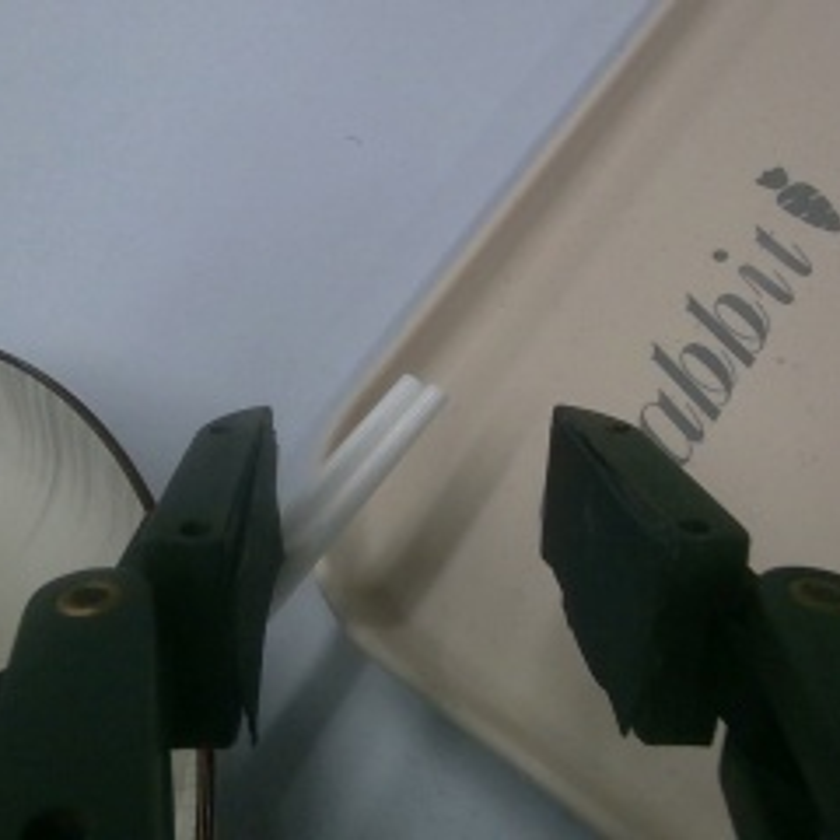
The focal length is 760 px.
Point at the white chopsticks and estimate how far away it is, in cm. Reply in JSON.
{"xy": [362, 470], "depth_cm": 9.9}
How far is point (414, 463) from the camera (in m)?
0.148
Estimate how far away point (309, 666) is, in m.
0.139
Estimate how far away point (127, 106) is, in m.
0.217
